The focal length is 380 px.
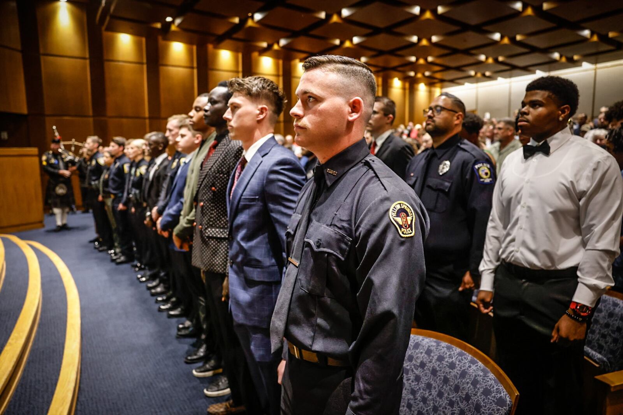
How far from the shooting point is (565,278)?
1.53 m

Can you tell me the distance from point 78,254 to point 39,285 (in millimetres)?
1849

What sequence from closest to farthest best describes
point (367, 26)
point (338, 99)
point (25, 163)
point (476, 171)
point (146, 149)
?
point (338, 99) < point (476, 171) < point (146, 149) < point (25, 163) < point (367, 26)

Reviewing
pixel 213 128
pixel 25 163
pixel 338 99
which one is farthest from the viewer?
pixel 25 163

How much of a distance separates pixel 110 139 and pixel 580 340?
10227mm

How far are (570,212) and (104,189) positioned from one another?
225 inches

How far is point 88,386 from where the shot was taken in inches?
96.0

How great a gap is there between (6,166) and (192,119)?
6.03 meters

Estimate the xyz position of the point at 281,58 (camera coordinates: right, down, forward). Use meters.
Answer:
(-0.88, -4.38, 11.26)

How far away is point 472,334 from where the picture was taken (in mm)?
2400

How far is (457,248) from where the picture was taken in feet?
6.85

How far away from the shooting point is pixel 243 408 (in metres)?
2.11

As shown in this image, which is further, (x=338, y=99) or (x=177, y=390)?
(x=177, y=390)

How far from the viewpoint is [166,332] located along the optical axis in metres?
3.21

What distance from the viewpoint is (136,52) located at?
9.77 meters

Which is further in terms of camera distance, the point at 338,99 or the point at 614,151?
the point at 614,151

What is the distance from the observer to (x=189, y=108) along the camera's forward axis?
1054 cm

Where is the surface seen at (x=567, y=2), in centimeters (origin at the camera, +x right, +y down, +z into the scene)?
(474, -379, 706)

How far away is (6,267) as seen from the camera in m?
4.65

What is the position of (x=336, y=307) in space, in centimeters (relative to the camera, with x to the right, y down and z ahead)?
(6, 26, 98)

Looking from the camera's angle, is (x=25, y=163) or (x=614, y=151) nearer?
(x=614, y=151)

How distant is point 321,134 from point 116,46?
1044 cm

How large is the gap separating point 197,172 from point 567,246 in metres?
2.04
